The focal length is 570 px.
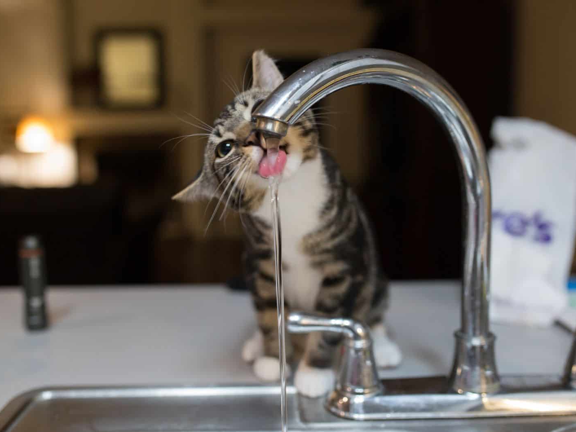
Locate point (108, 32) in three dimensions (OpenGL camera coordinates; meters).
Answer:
(-1.66, 1.70, -5.22)

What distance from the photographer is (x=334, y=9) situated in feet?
16.8

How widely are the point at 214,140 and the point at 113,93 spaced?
5090 mm

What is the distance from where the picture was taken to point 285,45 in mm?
5270

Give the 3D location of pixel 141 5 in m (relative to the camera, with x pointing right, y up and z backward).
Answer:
(-1.34, 1.93, -5.18)

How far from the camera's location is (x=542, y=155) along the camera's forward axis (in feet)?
2.80

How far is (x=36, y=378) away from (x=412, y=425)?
17.5 inches

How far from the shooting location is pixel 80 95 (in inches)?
210

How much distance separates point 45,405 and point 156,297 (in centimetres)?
41

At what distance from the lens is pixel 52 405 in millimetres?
627

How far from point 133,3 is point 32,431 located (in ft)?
17.2

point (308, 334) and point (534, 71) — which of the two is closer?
point (308, 334)

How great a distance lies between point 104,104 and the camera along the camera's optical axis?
5.32 m

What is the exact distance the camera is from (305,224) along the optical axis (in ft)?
2.06

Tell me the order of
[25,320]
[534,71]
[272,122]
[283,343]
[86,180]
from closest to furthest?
[272,122] < [283,343] < [25,320] < [534,71] < [86,180]

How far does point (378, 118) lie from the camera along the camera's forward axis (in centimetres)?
437

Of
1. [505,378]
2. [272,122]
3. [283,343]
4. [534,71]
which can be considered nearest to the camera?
[272,122]

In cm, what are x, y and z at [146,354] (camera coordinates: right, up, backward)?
(-19, -19, -76)

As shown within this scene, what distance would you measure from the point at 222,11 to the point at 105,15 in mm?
1100

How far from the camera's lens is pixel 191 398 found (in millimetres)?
634

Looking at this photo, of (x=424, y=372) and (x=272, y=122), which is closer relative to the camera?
(x=272, y=122)

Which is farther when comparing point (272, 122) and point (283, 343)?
point (283, 343)

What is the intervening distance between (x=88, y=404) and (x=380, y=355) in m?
0.35
